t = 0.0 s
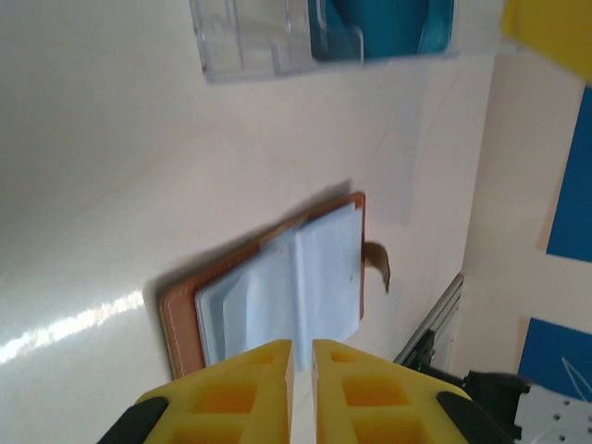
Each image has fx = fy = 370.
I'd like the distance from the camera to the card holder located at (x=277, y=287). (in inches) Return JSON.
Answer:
{"estimate_in": 7.8}
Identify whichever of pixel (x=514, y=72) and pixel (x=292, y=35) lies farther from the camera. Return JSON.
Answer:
{"estimate": "pixel (x=514, y=72)"}
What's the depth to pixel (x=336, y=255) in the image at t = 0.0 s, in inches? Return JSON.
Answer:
{"estimate_in": 9.4}
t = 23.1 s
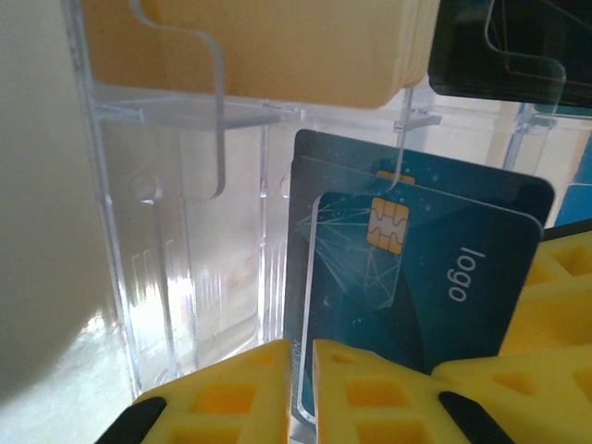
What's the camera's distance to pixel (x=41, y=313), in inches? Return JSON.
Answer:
{"estimate_in": 2.8}
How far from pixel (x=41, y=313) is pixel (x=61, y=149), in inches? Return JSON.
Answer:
{"estimate_in": 1.3}
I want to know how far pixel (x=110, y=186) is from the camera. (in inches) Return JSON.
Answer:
{"estimate_in": 3.0}
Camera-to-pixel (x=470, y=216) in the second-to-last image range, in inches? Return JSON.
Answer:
{"estimate_in": 27.0}
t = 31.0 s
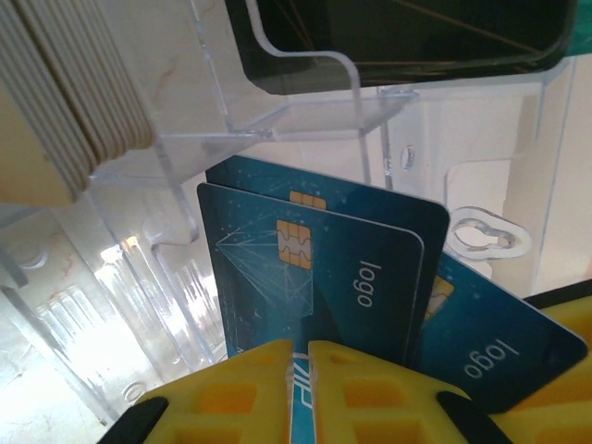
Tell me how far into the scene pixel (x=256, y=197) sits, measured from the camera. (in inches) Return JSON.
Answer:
{"estimate_in": 3.1}
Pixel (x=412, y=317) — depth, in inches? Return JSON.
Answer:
{"estimate_in": 2.8}
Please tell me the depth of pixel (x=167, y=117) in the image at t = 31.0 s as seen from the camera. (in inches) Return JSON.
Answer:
{"estimate_in": 4.5}
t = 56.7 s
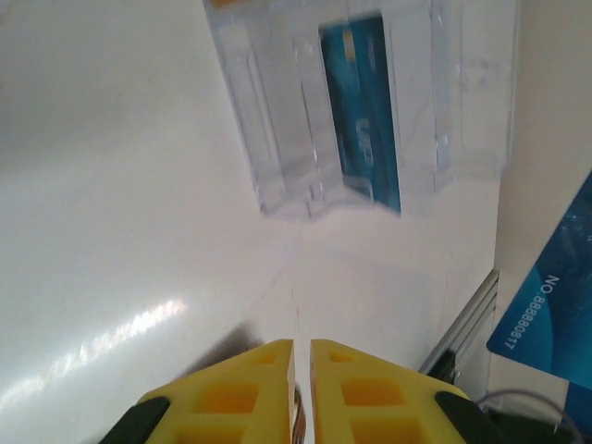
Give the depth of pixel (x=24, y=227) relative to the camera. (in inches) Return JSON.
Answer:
{"estimate_in": 4.9}
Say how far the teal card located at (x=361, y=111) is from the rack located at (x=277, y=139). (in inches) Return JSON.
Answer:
{"estimate_in": 2.0}
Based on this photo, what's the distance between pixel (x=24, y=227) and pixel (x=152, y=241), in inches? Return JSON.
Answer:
{"estimate_in": 1.9}
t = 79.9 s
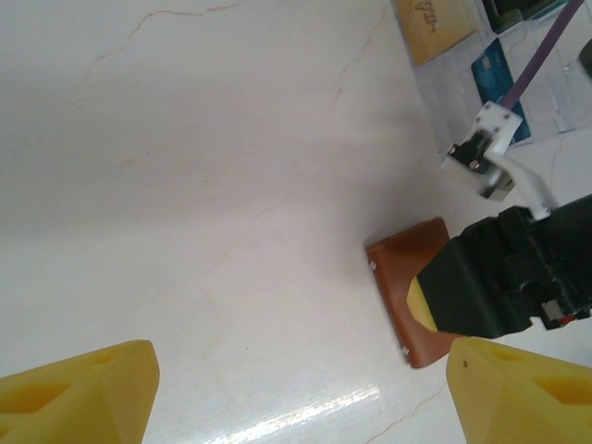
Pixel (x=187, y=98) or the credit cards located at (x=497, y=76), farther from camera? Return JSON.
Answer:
{"estimate": "credit cards located at (x=497, y=76)"}
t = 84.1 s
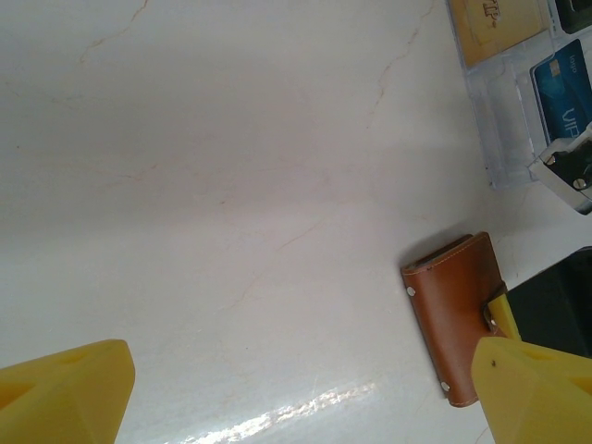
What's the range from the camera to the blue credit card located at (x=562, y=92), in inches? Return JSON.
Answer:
{"estimate_in": 10.4}
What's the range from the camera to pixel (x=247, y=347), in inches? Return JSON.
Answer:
{"estimate_in": 8.4}
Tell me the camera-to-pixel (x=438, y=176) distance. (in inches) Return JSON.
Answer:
{"estimate_in": 11.0}
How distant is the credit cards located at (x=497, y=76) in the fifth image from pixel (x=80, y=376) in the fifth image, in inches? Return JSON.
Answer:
{"estimate_in": 13.9}
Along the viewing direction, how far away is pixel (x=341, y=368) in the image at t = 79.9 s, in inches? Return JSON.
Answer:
{"estimate_in": 10.9}
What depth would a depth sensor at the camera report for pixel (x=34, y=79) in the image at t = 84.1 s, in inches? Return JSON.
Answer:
{"estimate_in": 7.2}
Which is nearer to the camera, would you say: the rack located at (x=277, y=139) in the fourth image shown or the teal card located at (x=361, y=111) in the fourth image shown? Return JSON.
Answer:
{"estimate": "teal card"}
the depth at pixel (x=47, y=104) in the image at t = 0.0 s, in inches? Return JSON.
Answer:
{"estimate_in": 4.0}
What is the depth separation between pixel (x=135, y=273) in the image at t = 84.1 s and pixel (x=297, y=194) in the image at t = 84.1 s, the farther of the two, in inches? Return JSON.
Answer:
{"estimate_in": 1.6}
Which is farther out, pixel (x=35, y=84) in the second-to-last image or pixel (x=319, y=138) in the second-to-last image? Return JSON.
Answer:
{"estimate": "pixel (x=319, y=138) in the second-to-last image"}
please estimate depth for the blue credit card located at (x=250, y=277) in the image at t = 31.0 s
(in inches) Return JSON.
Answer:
{"estimate_in": 3.5}
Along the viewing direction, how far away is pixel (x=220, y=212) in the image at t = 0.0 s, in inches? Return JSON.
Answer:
{"estimate_in": 6.4}
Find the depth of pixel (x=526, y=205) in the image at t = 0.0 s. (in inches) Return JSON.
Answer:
{"estimate_in": 24.8}
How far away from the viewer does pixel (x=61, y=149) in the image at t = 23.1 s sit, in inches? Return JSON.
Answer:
{"estimate_in": 2.6}
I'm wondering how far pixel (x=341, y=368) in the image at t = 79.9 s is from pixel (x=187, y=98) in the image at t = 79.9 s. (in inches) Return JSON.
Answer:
{"estimate_in": 9.2}
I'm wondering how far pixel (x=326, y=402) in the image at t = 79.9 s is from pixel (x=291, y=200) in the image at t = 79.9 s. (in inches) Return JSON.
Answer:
{"estimate_in": 6.0}
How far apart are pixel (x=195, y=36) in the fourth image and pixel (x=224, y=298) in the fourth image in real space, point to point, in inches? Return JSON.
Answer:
{"estimate_in": 5.0}
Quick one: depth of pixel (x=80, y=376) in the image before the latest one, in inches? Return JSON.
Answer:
{"estimate_in": 2.8}
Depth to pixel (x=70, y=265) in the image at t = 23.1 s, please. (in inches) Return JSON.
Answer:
{"estimate_in": 2.9}
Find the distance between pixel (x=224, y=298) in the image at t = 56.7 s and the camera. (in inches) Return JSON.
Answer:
{"estimate_in": 7.7}
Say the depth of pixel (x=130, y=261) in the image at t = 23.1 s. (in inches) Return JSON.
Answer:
{"estimate_in": 3.4}
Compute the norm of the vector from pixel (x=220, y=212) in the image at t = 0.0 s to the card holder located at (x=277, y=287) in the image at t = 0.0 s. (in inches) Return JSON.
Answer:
{"estimate_in": 2.3}
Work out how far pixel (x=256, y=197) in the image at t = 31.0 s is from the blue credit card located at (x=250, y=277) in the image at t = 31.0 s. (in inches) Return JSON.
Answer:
{"estimate_in": 0.8}
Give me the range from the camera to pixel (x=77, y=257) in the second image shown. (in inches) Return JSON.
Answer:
{"estimate_in": 3.0}
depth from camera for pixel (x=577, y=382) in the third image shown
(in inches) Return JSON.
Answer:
{"estimate_in": 2.7}
